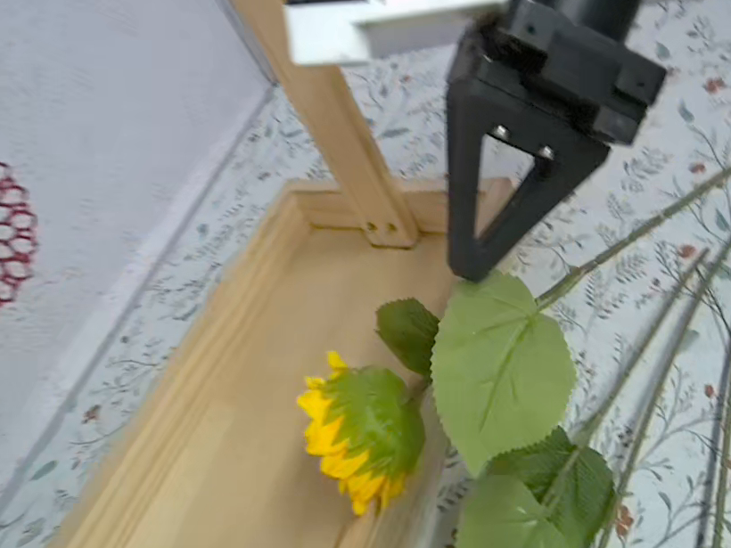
How wide is the green leaf at (x=503, y=358) from the gripper's point of view in cm? Format: JSON
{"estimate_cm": 5.9}
